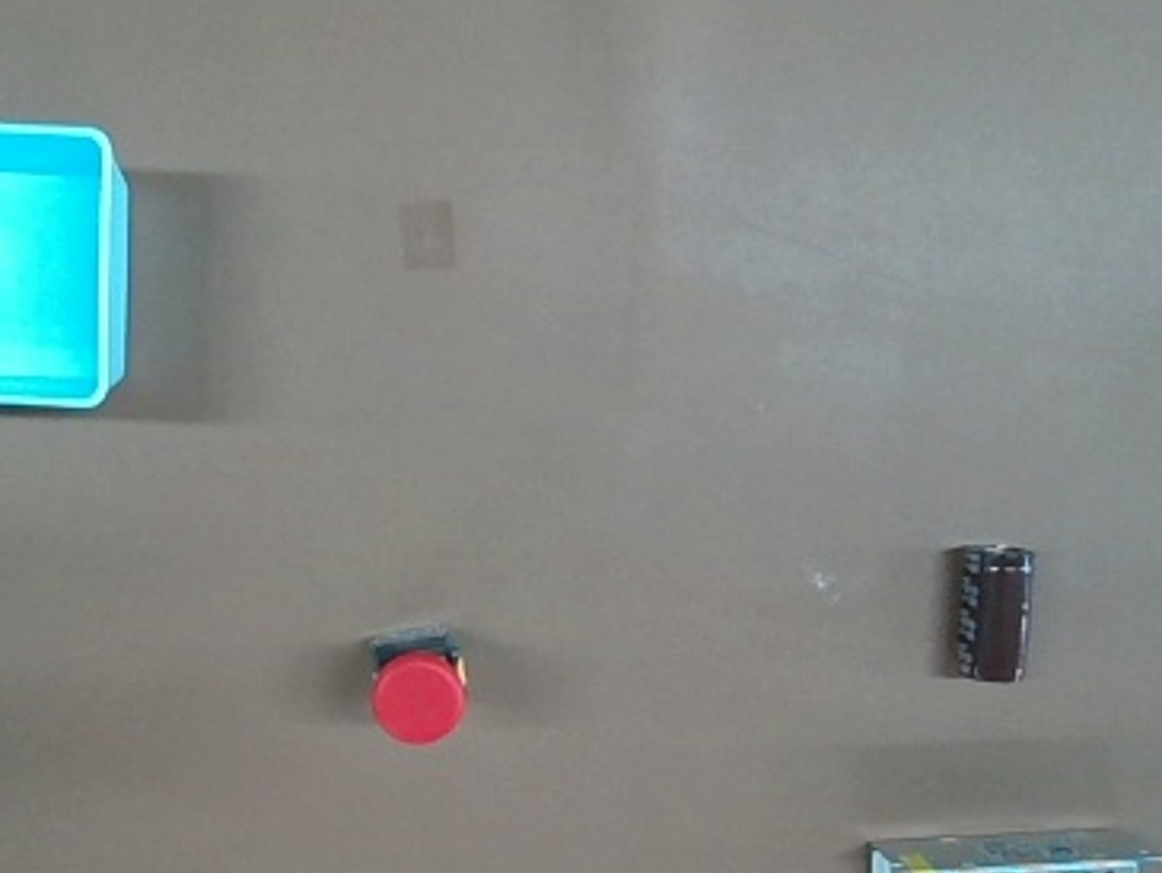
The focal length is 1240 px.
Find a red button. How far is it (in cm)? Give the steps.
Pixel: (421, 689)
Edge pixels: (374, 697), (466, 697)
Apparent span = 466 - 374 = 92 px
Actual span ≈ 3.8 cm
Depth = focal length * actual span / apparent span = 1240 * 3.8 / 92 = 51.2 cm
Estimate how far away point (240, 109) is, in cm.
54.5
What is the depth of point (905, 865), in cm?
58.4
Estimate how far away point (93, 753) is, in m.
0.584
